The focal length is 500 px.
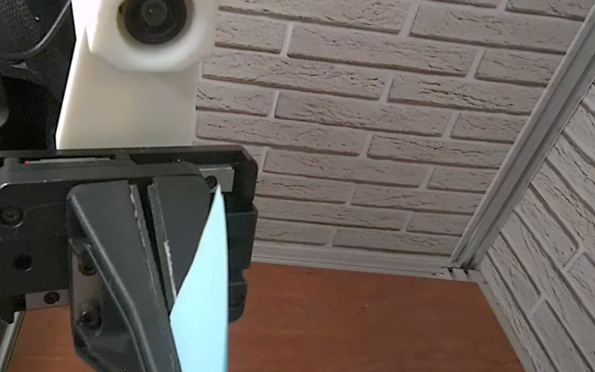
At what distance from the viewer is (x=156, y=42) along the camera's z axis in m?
0.162

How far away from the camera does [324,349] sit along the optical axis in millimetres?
702

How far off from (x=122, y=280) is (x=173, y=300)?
1.8 cm

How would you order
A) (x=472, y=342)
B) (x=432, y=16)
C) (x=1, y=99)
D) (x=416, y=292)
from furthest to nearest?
(x=416, y=292) > (x=472, y=342) > (x=432, y=16) > (x=1, y=99)

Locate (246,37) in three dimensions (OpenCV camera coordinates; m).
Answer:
(-0.074, -0.186, 0.684)

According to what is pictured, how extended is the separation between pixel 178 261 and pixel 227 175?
0.057m

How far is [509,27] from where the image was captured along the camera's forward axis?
0.746 m

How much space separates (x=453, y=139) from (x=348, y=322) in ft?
1.030

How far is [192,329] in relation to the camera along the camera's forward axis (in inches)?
4.80

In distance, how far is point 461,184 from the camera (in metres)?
0.888

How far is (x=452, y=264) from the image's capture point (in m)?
0.949

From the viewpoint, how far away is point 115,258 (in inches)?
6.07

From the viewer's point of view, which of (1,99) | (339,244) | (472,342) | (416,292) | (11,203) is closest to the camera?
(11,203)

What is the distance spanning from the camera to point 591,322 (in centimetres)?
72.0

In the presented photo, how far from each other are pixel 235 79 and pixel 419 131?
29.6 centimetres

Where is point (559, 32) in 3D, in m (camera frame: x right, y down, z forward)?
(0.351, -0.195, 0.762)

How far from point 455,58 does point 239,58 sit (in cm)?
30.5

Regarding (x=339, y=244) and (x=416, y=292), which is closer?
(x=416, y=292)

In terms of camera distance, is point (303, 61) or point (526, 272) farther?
point (526, 272)

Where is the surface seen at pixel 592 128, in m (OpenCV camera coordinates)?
(0.396, -0.072, 0.764)

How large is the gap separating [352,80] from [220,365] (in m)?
0.676

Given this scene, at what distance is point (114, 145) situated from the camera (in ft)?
0.625

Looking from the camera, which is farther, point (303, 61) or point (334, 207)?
point (334, 207)
